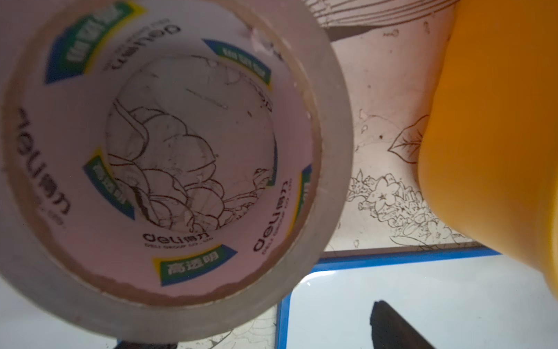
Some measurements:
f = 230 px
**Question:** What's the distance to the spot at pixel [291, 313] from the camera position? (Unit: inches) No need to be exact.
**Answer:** ~5 in

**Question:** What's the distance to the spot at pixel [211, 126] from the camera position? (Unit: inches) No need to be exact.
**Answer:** ~4 in

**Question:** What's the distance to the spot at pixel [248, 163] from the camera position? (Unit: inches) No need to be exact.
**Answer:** ~5 in

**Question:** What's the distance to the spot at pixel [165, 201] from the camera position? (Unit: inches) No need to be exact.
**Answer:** ~4 in

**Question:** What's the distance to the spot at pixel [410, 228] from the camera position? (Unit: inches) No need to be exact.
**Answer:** ~6 in

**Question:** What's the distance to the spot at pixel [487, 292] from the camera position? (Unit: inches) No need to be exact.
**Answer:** ~7 in

